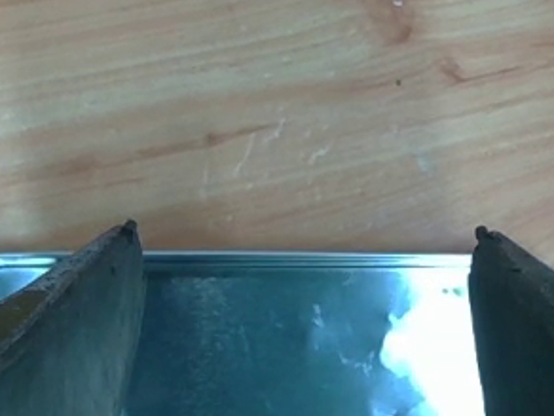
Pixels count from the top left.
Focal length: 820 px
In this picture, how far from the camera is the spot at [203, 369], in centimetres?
23.5 cm
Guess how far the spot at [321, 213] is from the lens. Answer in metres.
0.241 m
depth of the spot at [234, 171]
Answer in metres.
0.237 m
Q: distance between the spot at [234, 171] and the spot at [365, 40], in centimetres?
5.5 cm
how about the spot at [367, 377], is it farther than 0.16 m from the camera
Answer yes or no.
Yes
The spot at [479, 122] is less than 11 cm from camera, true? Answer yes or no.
No
